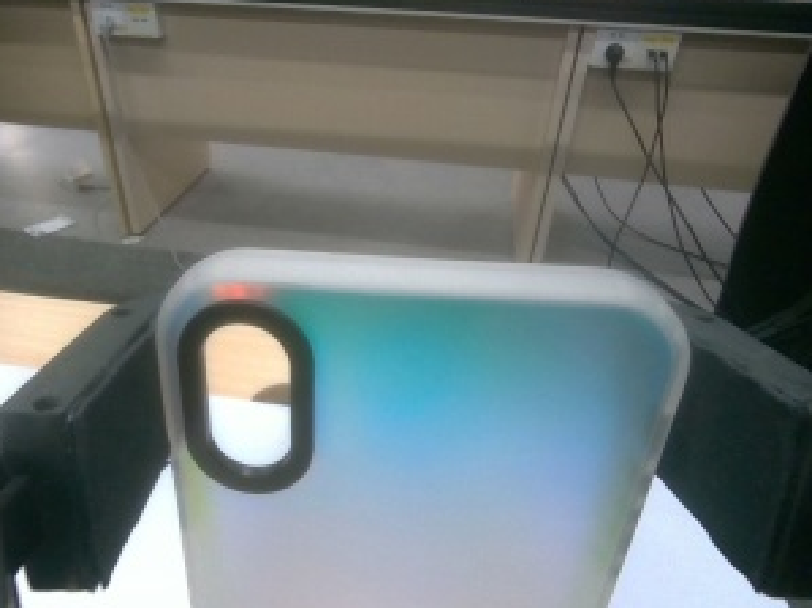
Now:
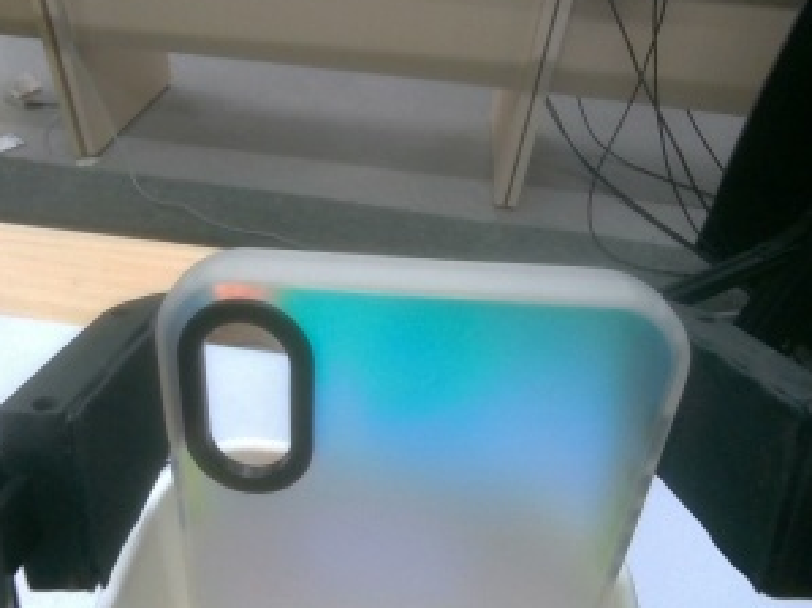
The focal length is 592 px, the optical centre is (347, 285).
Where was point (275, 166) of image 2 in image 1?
[306, 243]
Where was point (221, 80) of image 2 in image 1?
[256, 163]
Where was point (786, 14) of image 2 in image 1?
[778, 101]
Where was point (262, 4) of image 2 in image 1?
[295, 98]
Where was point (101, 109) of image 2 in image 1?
[147, 192]
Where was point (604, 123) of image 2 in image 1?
[619, 199]
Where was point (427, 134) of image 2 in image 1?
[450, 211]
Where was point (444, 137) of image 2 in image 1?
[466, 214]
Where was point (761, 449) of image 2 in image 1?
on the gripper
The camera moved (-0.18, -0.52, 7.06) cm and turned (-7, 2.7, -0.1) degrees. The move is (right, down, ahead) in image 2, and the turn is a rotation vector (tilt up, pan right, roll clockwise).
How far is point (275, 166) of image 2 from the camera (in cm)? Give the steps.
Match in image 1: (306, 243)
Lens distortion: small
Without the rotation = (306, 243) rotated by (7, -2.7, 0.1) degrees = (277, 169)
Shift in y = 169 - 166 = 3 px, too small to triangulate
Estimated depth ≈ 170.1 cm
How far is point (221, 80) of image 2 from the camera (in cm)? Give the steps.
Match in image 1: (256, 163)
Lens distortion: small
Without the rotation = (256, 163) rotated by (7, -2.7, 0.1) degrees = (224, 84)
Shift in y = 84 - 80 = 4 px, too small to triangulate
Estimated depth ≈ 214.0 cm
